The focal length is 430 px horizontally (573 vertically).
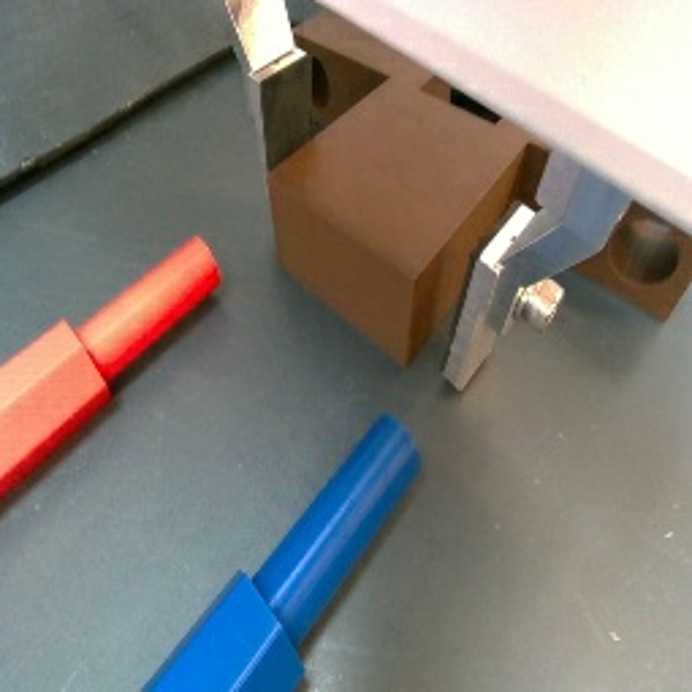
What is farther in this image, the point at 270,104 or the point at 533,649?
the point at 270,104

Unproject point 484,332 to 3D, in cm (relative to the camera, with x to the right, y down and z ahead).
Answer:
(4.1, -0.3, 12.7)

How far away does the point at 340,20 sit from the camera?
204mm

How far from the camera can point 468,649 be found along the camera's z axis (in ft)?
0.321

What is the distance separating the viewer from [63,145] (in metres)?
0.198

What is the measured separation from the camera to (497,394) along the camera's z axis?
5.25 inches

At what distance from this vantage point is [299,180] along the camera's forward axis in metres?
0.138

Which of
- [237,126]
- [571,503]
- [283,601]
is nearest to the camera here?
[283,601]

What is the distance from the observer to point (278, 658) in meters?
0.082

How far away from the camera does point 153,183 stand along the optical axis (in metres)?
0.193

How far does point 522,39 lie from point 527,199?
4.13 inches

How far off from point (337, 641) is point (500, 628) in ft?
0.126

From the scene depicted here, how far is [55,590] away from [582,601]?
130 millimetres

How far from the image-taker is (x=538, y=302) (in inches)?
4.60

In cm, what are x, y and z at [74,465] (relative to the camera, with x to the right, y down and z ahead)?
(-7.9, 2.6, 12.2)

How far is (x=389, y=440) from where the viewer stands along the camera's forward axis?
10.6cm

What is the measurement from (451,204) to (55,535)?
0.133 meters

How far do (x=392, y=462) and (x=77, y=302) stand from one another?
0.127m

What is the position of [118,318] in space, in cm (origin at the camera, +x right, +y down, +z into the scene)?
(-7.0, -0.6, 12.8)

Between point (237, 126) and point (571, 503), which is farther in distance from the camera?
point (237, 126)

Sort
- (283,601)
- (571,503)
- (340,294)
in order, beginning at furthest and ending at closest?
(340,294), (571,503), (283,601)

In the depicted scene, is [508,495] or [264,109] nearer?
[508,495]

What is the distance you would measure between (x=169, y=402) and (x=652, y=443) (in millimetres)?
146
